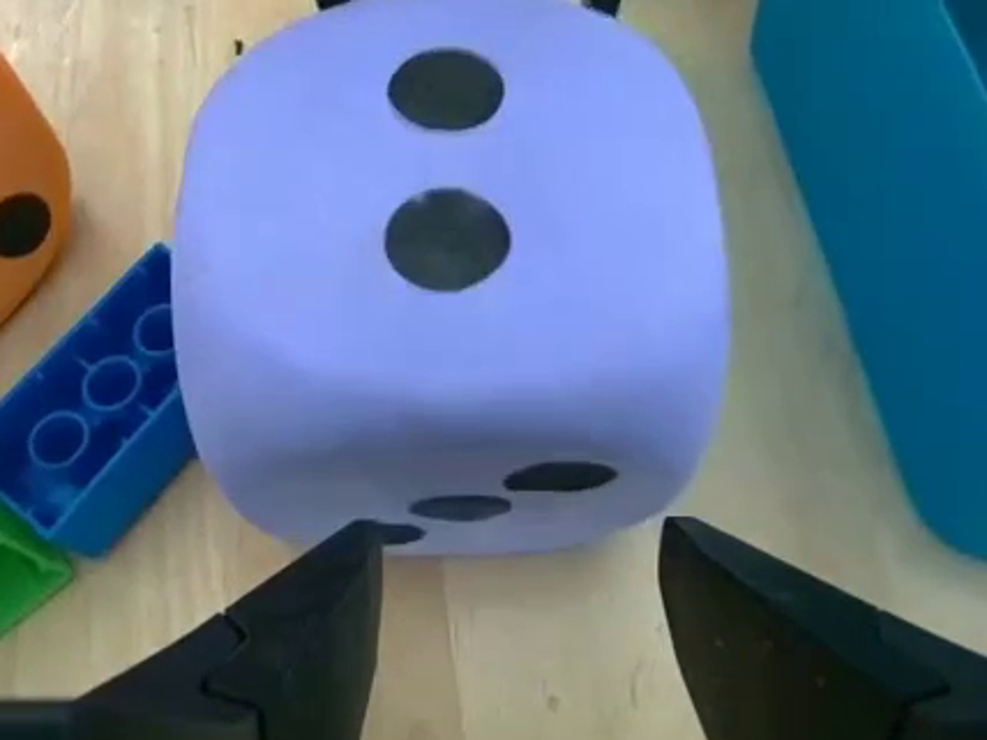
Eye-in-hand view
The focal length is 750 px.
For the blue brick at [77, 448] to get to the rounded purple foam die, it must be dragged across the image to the right.
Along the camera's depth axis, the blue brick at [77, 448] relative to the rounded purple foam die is farther.
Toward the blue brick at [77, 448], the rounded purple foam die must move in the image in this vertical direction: down.
